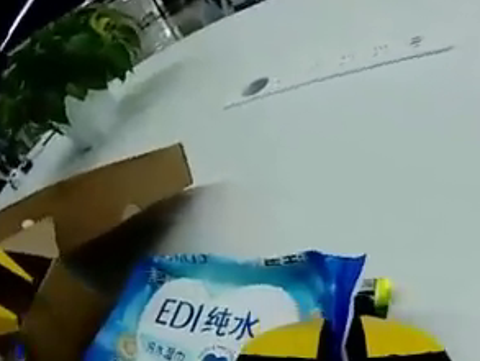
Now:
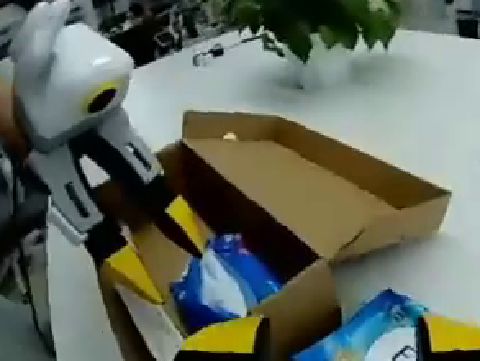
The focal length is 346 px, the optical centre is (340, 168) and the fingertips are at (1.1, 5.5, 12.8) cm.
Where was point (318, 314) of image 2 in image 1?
[82, 316]
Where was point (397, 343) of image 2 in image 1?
[159, 303]
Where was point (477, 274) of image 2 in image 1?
[240, 199]
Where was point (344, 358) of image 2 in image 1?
[129, 346]
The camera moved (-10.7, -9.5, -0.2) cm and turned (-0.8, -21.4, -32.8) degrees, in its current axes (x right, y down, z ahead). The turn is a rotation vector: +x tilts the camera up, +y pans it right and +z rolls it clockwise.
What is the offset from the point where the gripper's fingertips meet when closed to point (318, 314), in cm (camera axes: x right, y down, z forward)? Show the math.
In image 1: (82, 316)
Lens distortion: too large to triangulate
Depth ≈ 23.6 cm
Right of the camera ≈ -1.6 cm
Down from the camera ≈ 10.6 cm
From the fingertips = (right, down, depth) − fingertips = (-1.6, 10.6, 23.6) − (1.1, 5.5, 12.8) = (-2.7, 5.1, 10.8) cm
Between the fingers? no
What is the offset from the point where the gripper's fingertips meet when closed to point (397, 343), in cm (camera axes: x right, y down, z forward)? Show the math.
In image 1: (159, 303)
Lens distortion: too large to triangulate
Depth ≈ 21.6 cm
Right of the camera ≈ 3.9 cm
Down from the camera ≈ 12.2 cm
From the fingertips = (right, down, depth) − fingertips = (3.9, 12.2, 21.6) − (1.1, 5.5, 12.8) = (2.8, 6.7, 8.8) cm
Between the fingers? no
